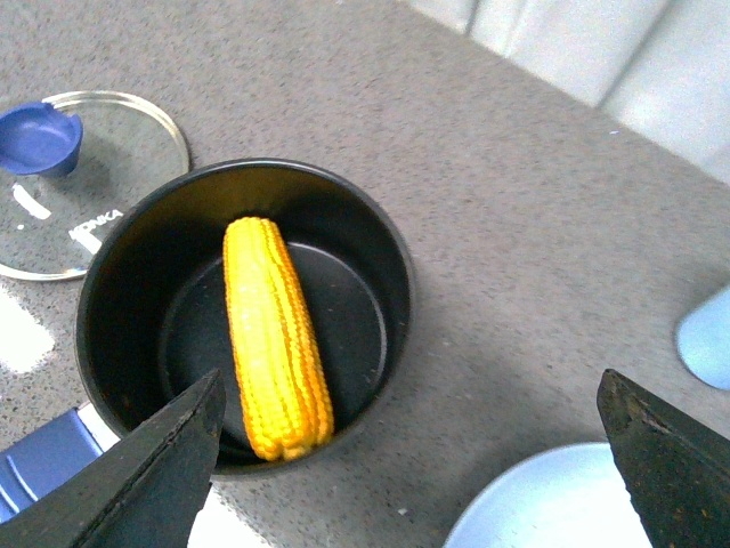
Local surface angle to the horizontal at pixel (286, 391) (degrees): 1
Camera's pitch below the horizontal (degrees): 64
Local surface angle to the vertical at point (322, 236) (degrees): 3
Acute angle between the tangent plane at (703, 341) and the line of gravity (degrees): 1
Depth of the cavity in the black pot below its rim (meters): 0.081
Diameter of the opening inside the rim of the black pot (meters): 0.160
